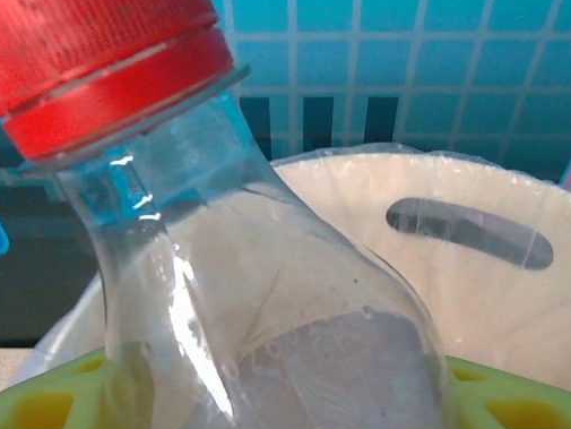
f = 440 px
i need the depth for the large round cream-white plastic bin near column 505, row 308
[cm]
25.1 cm.
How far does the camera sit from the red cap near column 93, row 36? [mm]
60 mm.
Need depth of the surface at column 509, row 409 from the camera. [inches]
2.6 in.
